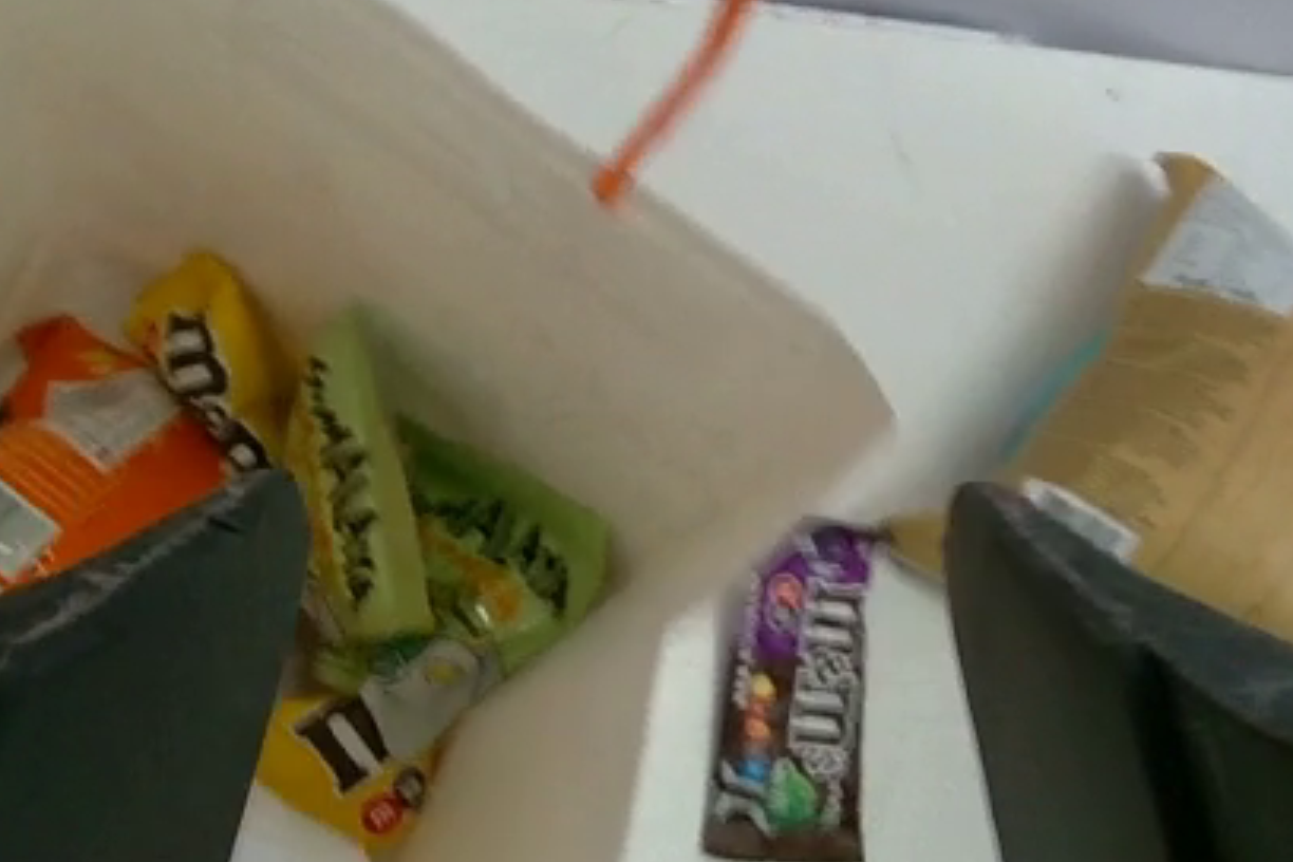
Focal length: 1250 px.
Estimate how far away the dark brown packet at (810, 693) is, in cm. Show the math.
Actual size ≈ 5.5 cm
Opposite edges: (719, 688), (865, 697)
Size in pixels = sqrt((865 - 719)^2 + (697 - 688)^2) = 146 px
Distance from the camera = focal length * actual size / size in pixels = 1250 * 5.5 / 146 = 47.1 cm
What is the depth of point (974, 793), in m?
0.49
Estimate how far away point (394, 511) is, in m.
0.34
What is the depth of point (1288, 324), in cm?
47.1
